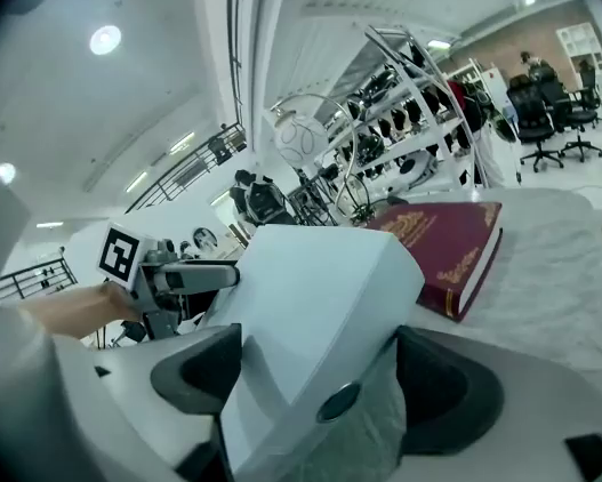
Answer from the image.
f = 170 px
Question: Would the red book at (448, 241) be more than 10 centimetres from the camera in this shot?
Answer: Yes.

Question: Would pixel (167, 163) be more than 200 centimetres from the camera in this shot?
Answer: Yes.

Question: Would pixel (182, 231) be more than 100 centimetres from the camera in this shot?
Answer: Yes.

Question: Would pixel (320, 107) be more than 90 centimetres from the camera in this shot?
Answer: Yes.

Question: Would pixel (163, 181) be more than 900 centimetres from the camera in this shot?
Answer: No.

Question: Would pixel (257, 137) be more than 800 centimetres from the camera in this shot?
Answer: No.

